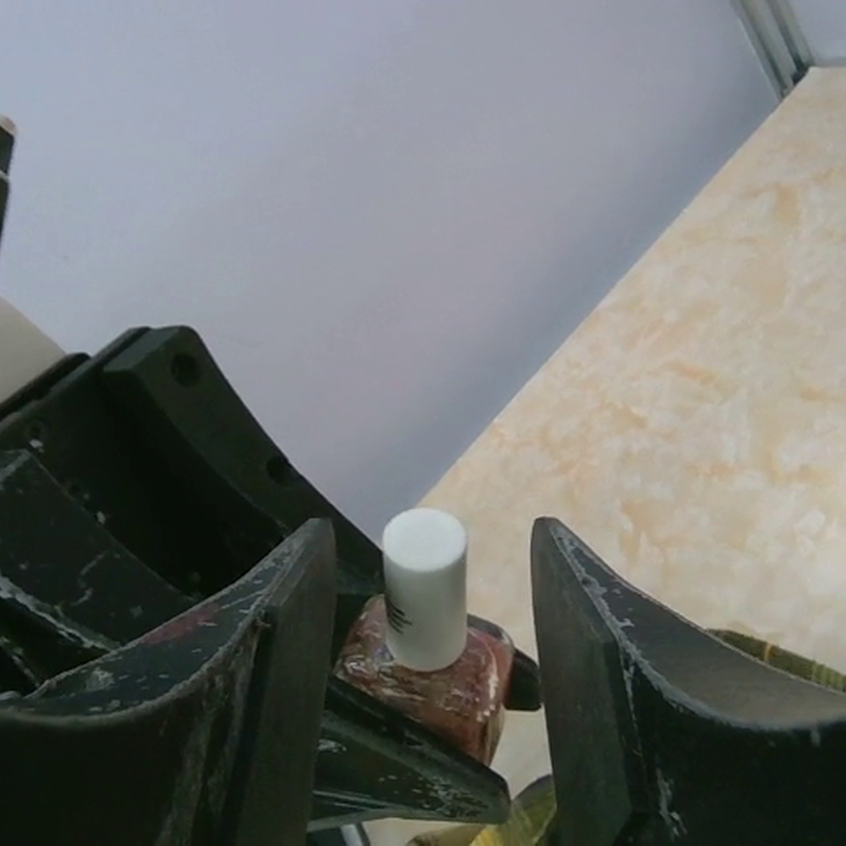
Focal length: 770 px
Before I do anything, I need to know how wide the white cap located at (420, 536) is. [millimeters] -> It measures about 14 mm.
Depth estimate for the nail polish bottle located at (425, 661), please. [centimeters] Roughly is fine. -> The nail polish bottle located at (425, 661) sits about 15 cm away.
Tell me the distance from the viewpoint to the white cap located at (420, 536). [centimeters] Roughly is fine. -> Around 14 cm.
